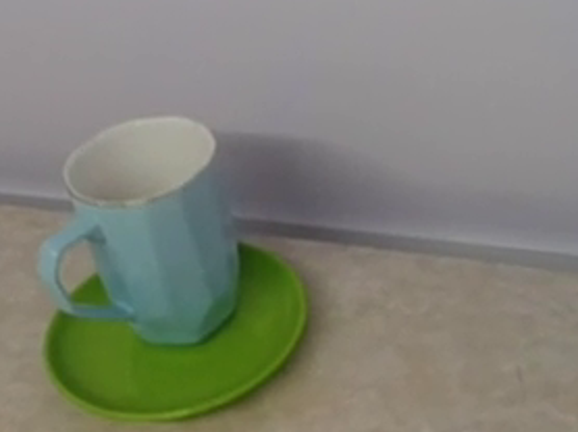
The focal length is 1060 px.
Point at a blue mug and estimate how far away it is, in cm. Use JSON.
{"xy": [154, 225], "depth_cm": 52.7}
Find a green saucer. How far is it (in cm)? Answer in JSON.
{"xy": [117, 376], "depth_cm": 58.7}
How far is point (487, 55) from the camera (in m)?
0.57
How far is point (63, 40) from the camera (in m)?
0.69
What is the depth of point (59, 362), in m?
0.59
